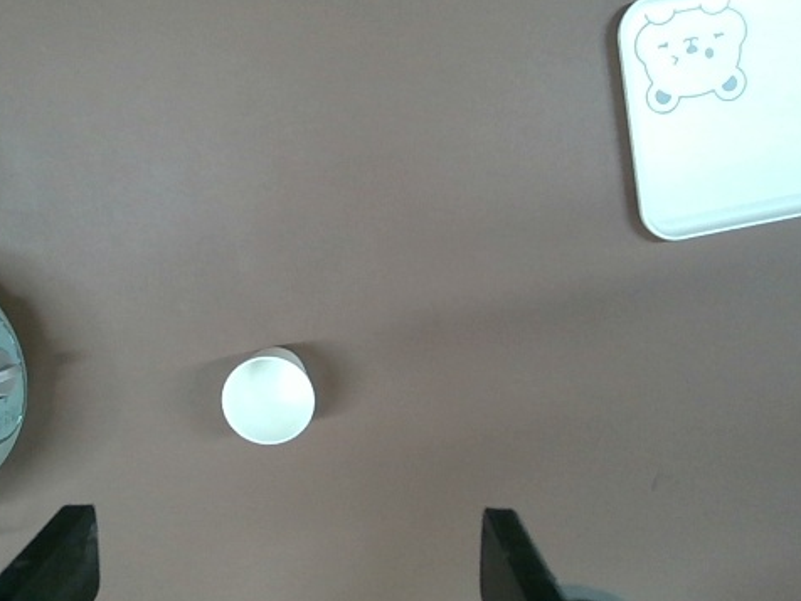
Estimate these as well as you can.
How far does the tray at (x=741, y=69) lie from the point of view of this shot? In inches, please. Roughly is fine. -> 23 inches
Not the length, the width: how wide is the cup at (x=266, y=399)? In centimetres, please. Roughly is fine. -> 8 centimetres
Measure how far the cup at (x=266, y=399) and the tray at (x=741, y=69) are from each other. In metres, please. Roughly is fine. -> 0.52 metres
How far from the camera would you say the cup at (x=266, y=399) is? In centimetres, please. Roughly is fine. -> 54 centimetres
